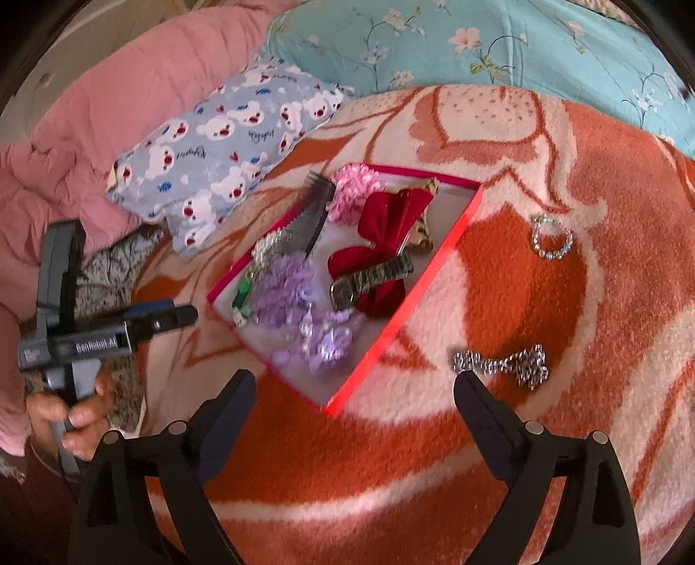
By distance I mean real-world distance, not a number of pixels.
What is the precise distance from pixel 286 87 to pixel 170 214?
1.205ft

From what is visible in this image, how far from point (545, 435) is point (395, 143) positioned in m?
0.462

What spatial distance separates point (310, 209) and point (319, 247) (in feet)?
0.164

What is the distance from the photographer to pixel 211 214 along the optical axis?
438mm

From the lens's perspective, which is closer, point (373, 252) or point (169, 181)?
point (373, 252)

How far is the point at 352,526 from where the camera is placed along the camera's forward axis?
0.142 metres

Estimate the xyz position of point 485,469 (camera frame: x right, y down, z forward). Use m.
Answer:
(0.088, 0.113, 0.135)

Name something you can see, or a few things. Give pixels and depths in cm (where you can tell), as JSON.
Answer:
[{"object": "crystal bracelet", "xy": [552, 237]}, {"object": "watch", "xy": [369, 278], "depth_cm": 22.3}, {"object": "teal floral pillow", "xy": [478, 44]}, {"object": "shallow red box", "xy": [416, 286], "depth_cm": 20.8}, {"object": "pink quilt", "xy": [87, 130]}, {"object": "silver chain", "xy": [504, 363]}]

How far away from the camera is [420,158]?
360mm

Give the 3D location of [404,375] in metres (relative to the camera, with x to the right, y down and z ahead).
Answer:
(0.039, 0.059, 0.198)

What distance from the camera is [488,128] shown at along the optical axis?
33.8 centimetres

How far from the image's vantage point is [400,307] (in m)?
0.200

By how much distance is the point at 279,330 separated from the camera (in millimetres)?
252

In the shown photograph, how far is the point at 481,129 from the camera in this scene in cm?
34.4

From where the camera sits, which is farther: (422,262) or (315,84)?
(315,84)

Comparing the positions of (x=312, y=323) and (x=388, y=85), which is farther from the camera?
(x=388, y=85)

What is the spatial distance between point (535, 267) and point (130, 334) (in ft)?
1.121

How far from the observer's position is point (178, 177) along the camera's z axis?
0.379m
